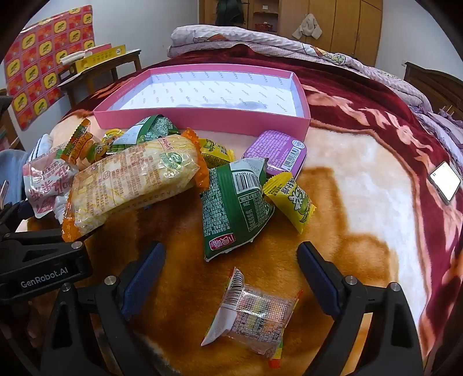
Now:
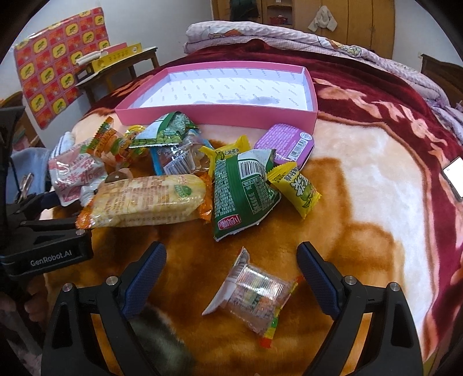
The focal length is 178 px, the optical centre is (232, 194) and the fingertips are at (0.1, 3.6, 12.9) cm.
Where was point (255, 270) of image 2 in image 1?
[254, 293]
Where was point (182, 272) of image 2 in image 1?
[170, 297]
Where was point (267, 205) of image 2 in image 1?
[263, 221]
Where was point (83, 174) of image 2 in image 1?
[57, 182]
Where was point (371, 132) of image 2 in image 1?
[360, 139]
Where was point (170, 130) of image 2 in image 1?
[152, 135]
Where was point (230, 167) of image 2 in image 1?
[222, 178]
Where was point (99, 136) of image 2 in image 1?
[74, 140]
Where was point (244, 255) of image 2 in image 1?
[239, 277]
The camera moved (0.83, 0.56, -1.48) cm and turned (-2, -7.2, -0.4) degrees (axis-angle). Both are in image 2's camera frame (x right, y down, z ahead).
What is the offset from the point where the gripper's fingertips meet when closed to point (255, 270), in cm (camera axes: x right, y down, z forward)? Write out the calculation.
Same point in image 1: (254, 293)
Lens distortion: large, but it mostly cancels out here
Corrected for the turn = (254, 293) rotated by (2, 7.2, 0.4) degrees = (276, 287)
Shift in x = 276 − 255 = 21 px
Pixels from centre = 276 − 232 = 44 px
Depth = (focal length × move right − pixels from centre × move ahead) ÷ shift = (178 × 0.83 − 44 × (-1.48)) ÷ 21 = (147.74 − (-65.12)) ÷ 21 = 212.86 ÷ 21 = 10.1 cm
Right of the camera ≈ 1.4 cm
Down from the camera ≈ 4.6 cm
From the fingertips = (right, down, depth) − fingertips = (1.4, 4.6, 10.1) − (0.1, 3.6, 12.9) = (1.3, 1.0, -2.8) cm
Would closing now pinch that exact spot? maybe
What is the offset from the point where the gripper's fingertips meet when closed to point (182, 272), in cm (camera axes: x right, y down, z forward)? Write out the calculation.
Same point in image 1: (170, 297)
Lens distortion: too large to triangulate
Depth ≈ 11.4 cm
Right of the camera ≈ -3.5 cm
Down from the camera ≈ 5.5 cm
From the fingertips = (right, down, depth) − fingertips = (-3.5, 5.5, 11.4) − (0.1, 3.6, 12.9) = (-3.6, 1.9, -1.5) cm
Would closing now pinch that exact spot? maybe
